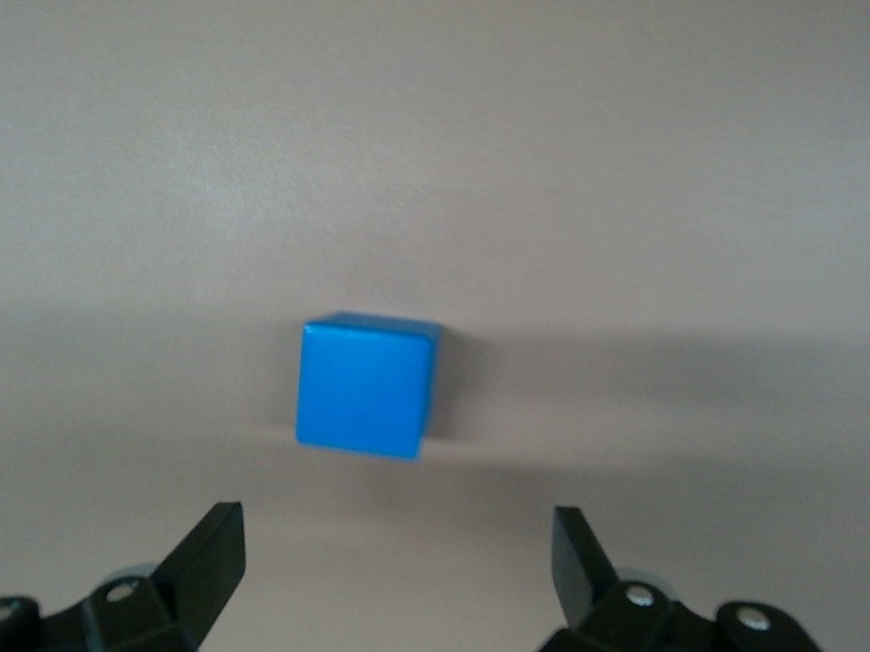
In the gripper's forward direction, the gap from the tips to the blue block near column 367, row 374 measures 1.8 in.
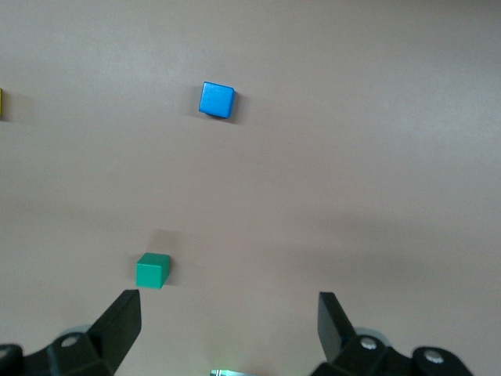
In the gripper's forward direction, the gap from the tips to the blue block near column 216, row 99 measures 14.2 in.
